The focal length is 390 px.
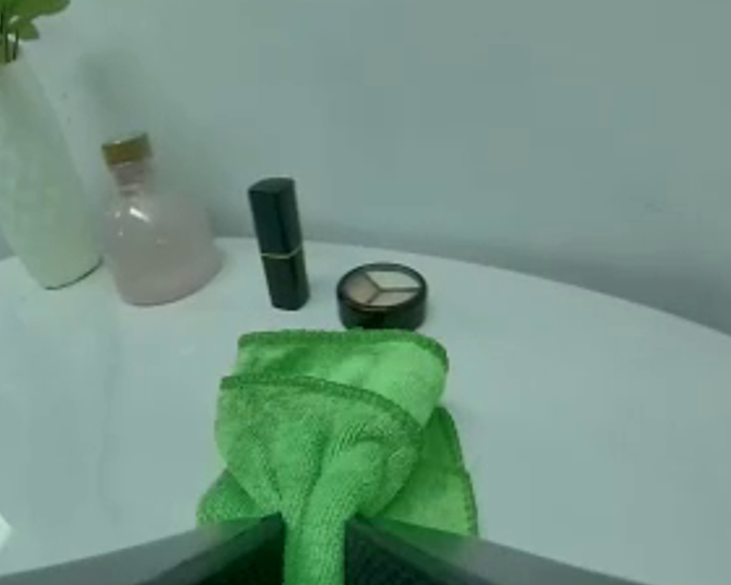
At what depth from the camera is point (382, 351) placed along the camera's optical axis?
139 mm

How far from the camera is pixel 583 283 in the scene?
24.8cm

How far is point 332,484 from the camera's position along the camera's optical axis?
106 millimetres

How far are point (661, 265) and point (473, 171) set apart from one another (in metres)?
0.131

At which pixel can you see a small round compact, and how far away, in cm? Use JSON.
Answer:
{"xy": [387, 299], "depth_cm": 20.5}

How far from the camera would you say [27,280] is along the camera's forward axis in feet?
0.950

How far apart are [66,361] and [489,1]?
31.7 centimetres

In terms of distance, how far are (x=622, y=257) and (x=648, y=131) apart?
0.077 m

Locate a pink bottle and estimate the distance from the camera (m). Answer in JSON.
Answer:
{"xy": [160, 236], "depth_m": 0.230}

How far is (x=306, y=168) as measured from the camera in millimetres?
282

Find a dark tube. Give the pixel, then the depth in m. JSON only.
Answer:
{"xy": [275, 249], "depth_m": 0.207}

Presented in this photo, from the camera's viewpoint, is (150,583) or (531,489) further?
(531,489)

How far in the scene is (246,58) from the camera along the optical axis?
0.252 m

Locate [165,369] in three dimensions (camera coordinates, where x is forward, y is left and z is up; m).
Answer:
(0.190, 0.106, -0.040)

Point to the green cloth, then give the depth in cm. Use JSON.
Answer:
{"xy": [338, 442], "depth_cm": 11.3}

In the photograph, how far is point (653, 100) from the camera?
7.12 inches

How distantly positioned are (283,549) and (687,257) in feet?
0.875

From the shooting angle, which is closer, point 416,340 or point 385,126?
point 416,340

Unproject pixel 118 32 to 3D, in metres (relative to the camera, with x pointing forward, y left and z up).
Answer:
(0.270, 0.202, 0.228)

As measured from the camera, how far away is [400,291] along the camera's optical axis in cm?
20.9

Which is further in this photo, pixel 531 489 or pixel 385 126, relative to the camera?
pixel 385 126
